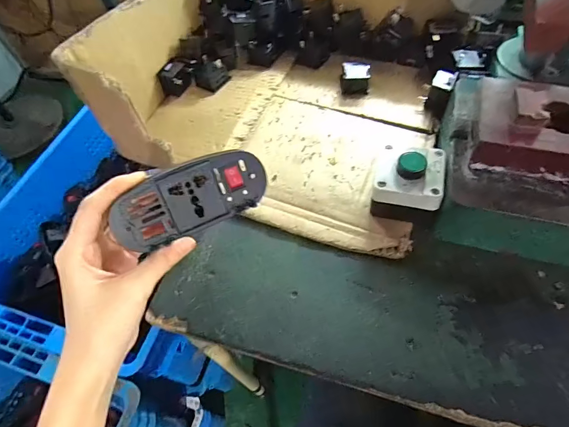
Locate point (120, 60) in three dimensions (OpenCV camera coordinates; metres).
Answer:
(-0.206, -0.192, 0.442)

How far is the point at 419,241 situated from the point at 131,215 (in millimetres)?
286

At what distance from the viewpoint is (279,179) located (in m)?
0.427

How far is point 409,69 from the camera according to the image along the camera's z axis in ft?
1.695

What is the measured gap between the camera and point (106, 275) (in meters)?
0.238

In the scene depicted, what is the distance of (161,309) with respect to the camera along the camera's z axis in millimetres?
354

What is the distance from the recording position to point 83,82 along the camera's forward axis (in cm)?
36.6

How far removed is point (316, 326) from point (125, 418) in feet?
0.960

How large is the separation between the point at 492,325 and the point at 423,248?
0.310 ft

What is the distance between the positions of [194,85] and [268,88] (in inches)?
4.60

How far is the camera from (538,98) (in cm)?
32.5

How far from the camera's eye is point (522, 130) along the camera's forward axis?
0.317 metres

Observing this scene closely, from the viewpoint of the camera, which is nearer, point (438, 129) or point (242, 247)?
point (242, 247)

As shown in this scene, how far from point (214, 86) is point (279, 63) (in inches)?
4.28

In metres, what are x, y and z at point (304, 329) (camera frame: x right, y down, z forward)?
(0.019, 0.111, 0.336)

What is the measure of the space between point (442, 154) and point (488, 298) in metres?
0.150

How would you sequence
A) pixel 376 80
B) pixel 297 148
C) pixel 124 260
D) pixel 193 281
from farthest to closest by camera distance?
pixel 376 80 → pixel 297 148 → pixel 193 281 → pixel 124 260

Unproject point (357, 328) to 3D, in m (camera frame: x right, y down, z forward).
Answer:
(0.070, 0.110, 0.335)

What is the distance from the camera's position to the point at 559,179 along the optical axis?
0.324 m

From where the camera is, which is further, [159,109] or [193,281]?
[159,109]

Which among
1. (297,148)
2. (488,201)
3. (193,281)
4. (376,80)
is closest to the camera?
(488,201)

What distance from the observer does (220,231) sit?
1.314ft

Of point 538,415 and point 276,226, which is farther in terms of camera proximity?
point 276,226
